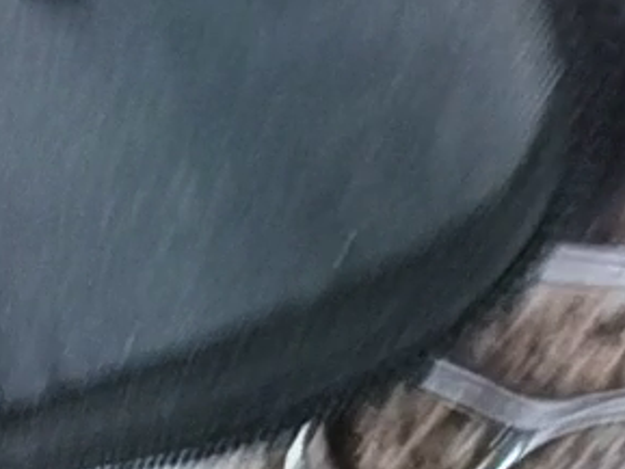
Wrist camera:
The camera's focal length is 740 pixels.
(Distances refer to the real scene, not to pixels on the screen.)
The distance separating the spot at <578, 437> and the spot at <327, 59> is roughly 6.0 cm.
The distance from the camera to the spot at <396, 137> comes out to 6.6 cm.
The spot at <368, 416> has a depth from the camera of 9.4 cm.
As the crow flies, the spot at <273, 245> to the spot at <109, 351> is 2.3 cm.
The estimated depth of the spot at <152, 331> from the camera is 7.6 cm.
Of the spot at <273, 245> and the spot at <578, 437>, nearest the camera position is the spot at <273, 245>.
